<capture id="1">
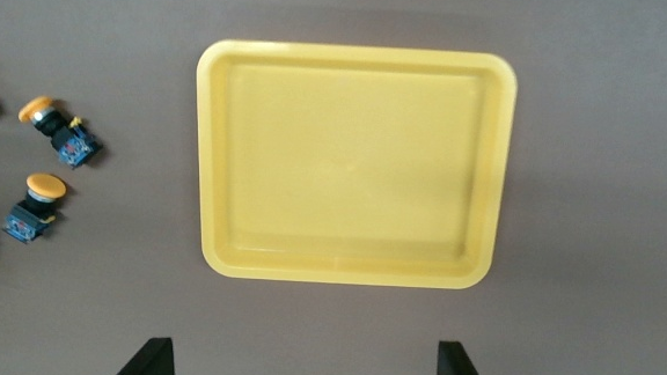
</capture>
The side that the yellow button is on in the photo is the left.
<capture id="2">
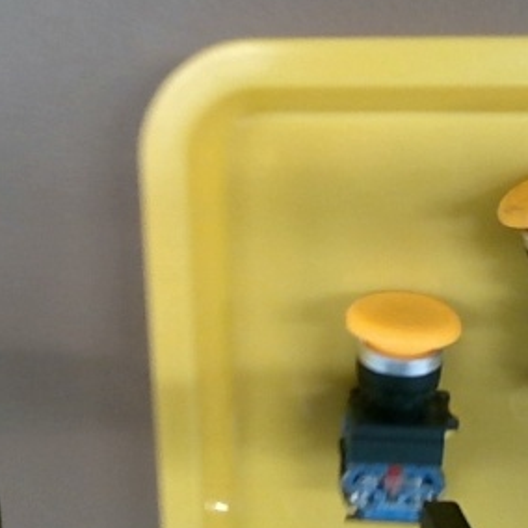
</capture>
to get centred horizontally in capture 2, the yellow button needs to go left.
